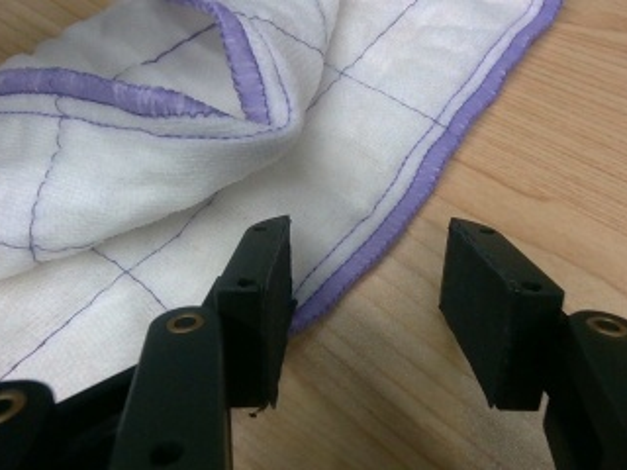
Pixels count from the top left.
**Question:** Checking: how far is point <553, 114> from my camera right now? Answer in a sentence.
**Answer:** Point <553, 114> is at a depth of 5.4 in.

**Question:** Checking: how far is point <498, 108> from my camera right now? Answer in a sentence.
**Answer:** Point <498, 108> is at a depth of 5.5 in.

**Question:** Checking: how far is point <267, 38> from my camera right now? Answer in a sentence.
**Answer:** Point <267, 38> is at a depth of 4.4 in.

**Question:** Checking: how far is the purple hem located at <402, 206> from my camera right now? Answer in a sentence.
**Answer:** The purple hem located at <402, 206> is at a depth of 4.8 in.

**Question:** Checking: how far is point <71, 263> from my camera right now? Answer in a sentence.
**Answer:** Point <71, 263> is at a depth of 4.6 in.

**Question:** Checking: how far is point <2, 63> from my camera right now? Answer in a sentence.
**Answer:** Point <2, 63> is at a depth of 5.7 in.

